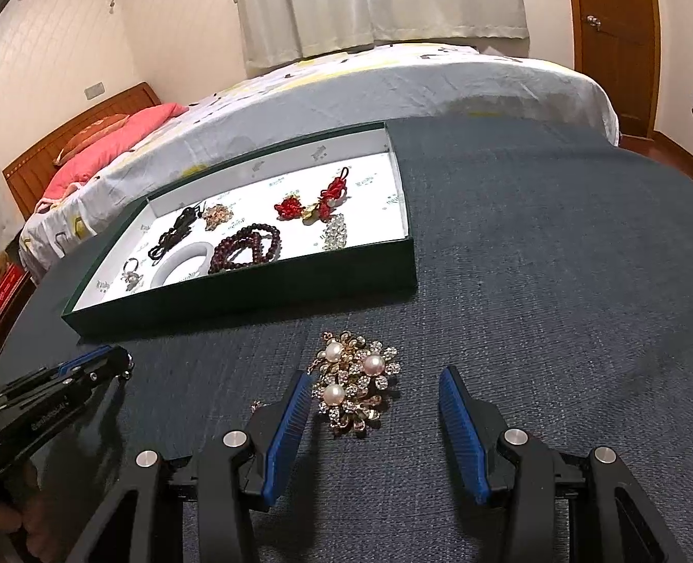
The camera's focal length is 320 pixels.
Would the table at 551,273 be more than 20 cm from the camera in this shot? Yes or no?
no

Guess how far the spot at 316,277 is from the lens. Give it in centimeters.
16.7

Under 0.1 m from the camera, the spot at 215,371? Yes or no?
no

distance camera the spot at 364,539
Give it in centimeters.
8.9

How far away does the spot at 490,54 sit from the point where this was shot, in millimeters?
1349

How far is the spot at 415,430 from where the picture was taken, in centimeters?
11.7

